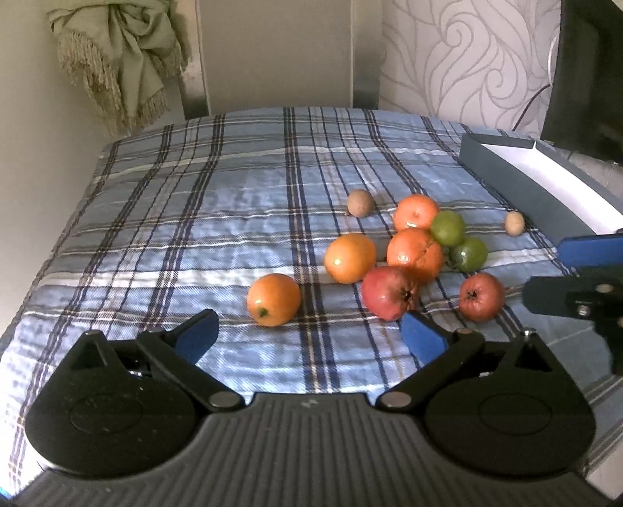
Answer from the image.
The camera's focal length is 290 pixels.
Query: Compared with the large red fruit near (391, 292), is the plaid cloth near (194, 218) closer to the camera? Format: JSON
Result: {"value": false}
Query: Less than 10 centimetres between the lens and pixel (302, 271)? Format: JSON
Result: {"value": false}
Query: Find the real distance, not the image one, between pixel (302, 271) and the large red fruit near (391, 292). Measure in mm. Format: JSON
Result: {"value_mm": 71}
